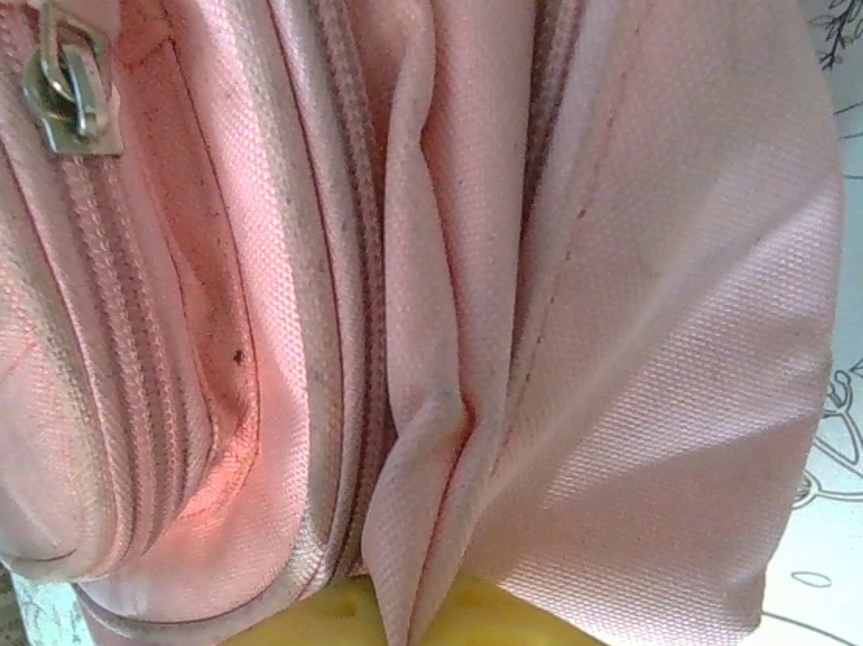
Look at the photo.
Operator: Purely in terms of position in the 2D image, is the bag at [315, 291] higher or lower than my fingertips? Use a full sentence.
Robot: In the 2D image, the bag at [315, 291] appears higher than the fingertips.
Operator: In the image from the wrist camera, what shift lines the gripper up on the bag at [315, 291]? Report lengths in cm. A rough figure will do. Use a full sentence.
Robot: Aiming the tool tip at the bag without moving forward requires 1 cm to the left and 5 cm up.
